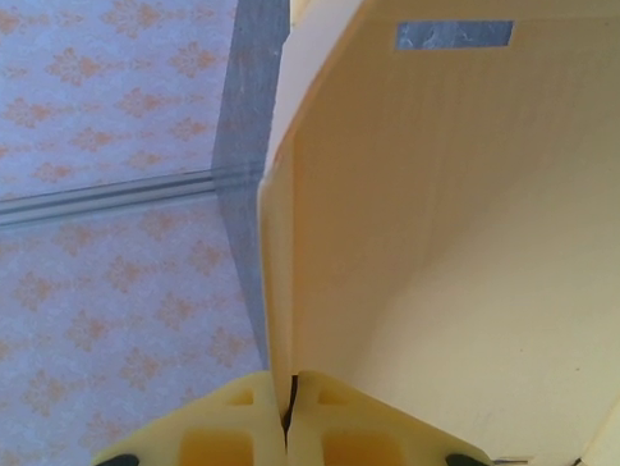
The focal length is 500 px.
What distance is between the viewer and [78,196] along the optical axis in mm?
729

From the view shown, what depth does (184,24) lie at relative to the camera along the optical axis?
1.594 ft

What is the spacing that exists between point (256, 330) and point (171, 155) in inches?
11.02

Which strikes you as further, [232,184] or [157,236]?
[157,236]

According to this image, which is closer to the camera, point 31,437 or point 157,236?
point 31,437

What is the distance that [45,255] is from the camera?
2.329ft

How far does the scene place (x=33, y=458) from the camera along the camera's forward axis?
0.617 meters

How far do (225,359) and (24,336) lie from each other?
27.4 cm

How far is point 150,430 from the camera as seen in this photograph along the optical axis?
70 millimetres

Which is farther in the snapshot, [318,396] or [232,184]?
[232,184]

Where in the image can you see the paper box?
(490, 227)

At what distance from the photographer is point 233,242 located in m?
0.699

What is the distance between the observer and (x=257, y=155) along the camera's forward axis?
494 millimetres

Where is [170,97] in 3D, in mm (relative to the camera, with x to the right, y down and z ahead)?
(-169, -164, 593)

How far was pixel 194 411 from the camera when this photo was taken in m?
0.075

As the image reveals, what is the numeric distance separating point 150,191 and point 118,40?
31.8 cm

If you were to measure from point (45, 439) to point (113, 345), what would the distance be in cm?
13.8

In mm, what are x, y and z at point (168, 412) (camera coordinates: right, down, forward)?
(-192, 242, 676)
